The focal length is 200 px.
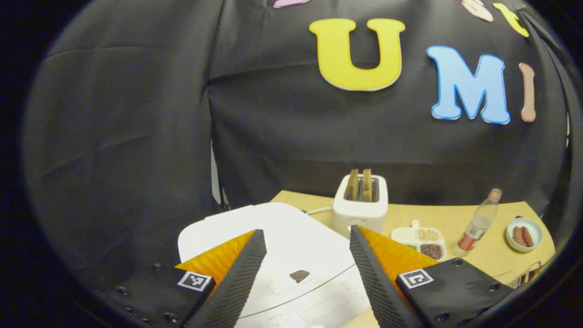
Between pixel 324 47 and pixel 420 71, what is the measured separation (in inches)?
13.86

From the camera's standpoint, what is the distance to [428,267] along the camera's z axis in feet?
0.217

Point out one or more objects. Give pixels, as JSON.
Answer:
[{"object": "rice cooker", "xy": [288, 265]}]

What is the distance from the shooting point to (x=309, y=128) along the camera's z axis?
2.251ft

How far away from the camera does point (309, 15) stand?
0.535 metres

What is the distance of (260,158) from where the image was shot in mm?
819

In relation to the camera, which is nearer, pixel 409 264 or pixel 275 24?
pixel 409 264

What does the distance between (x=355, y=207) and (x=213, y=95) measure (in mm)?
815

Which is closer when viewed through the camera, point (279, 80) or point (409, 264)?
point (409, 264)

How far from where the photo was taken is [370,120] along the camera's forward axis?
58.9 centimetres

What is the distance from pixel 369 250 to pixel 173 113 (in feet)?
2.826

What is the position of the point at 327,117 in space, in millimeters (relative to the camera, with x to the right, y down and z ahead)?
(127, -185, 649)

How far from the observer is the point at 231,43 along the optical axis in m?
0.706

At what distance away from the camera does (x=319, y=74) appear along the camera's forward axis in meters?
0.602

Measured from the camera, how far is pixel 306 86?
637 mm

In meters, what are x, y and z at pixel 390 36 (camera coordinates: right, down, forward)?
(0.331, -0.487, 0.448)

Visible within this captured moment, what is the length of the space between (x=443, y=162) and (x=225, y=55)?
3.446 ft
